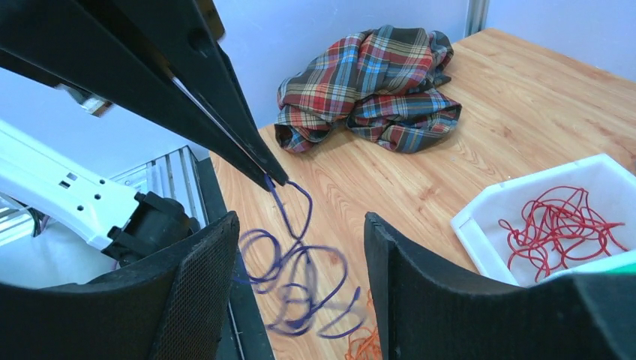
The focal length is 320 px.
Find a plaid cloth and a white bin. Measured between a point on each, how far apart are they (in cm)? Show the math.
Plaid cloth: pixel (363, 88), depth ≈ 52.4 cm
White bin: pixel (597, 174), depth ≈ 36.6 cm
Difference across the image ≈ 28.3 cm
Depth difference = 52.4 - 36.6 = 15.8 cm
Straight-line distance = sqrt(difference across the image^2 + depth difference^2) = sqrt(28.3^2 + 15.8^2) = 32.4 cm
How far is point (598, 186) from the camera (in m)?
0.370
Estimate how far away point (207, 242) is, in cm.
10.3
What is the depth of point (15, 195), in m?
0.301
